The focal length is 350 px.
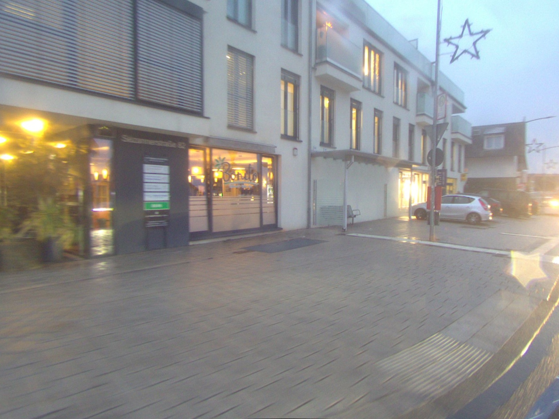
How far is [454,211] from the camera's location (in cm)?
1811

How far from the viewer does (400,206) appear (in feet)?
69.0

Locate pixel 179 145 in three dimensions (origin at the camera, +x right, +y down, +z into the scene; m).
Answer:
(-2.69, -1.66, 9.43)

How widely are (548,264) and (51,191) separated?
1095 centimetres

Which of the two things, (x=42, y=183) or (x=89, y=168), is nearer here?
(x=42, y=183)

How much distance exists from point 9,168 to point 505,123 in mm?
50617

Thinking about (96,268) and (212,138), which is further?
(212,138)

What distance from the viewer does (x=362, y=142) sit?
1721 centimetres

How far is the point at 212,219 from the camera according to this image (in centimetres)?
1052

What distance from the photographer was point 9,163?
805 centimetres

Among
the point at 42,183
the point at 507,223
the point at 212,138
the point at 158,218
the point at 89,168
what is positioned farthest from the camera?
the point at 507,223

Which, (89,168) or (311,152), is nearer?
(89,168)

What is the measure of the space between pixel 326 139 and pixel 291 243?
6733 mm

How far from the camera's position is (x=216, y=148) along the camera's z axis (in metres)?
11.1

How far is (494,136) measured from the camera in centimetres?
4051

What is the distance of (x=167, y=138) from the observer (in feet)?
30.0

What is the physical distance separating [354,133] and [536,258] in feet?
32.7

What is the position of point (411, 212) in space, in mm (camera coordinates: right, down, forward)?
(7095, 180, 18526)

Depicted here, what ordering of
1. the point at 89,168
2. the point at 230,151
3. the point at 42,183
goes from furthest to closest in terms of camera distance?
the point at 230,151, the point at 89,168, the point at 42,183

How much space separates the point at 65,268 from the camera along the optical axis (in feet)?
22.3

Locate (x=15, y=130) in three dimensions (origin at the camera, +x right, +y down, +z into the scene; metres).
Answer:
(-6.69, -1.92, 8.96)

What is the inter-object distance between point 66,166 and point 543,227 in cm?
2051

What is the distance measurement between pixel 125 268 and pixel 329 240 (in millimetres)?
5551
